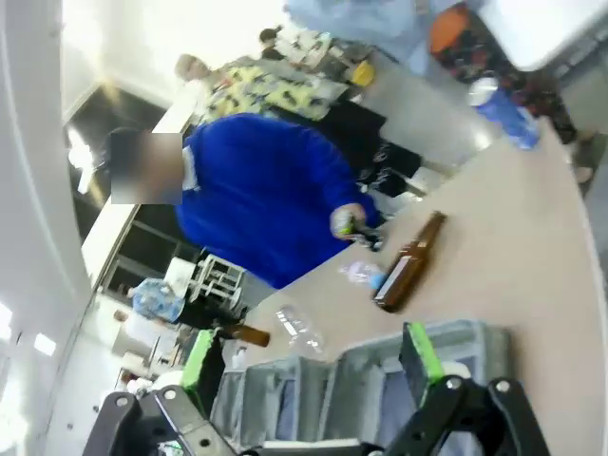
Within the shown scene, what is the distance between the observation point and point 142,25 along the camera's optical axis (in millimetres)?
3538

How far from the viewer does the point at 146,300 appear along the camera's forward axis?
3.971 meters

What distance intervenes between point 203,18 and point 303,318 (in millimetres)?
4226

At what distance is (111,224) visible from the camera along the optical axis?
5138 mm

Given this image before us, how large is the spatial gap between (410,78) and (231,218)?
291.6 cm

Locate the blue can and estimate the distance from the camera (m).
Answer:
(504,113), 0.400 m

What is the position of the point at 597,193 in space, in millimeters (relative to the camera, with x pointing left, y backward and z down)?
(-1168, -989, -168)

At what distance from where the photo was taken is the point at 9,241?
81.89 inches

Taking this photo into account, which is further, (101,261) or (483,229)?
(101,261)

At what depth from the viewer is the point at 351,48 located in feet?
15.501

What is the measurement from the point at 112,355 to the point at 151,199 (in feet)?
16.998

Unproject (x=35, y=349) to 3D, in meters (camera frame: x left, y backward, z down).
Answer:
(3.297, -3.110, 1.399)

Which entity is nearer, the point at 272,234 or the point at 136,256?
the point at 272,234

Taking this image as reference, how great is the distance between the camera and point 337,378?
0.530 m

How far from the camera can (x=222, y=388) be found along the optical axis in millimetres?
1094

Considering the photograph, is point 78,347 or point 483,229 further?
point 78,347

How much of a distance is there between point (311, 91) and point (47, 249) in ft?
10.291

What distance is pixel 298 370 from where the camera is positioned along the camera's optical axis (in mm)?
598
